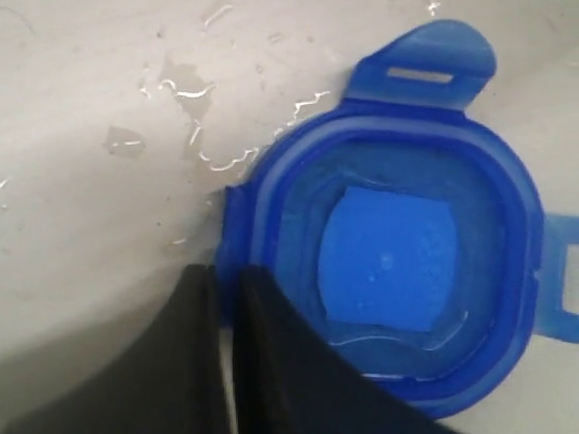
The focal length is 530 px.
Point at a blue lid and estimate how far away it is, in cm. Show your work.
Location: (391, 215)
Edge pixels: (278, 140), (540, 262)
Apparent size = √((540 − 278)² + (262 − 140)²) = 289 px
Real size ≈ 7.6 cm
Distance from the camera = focal length × real size ÷ apparent size = 530 × 7.6 ÷ 289 = 13.9 cm
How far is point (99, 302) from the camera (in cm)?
13.6
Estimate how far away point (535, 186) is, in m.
0.15
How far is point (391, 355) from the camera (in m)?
0.14
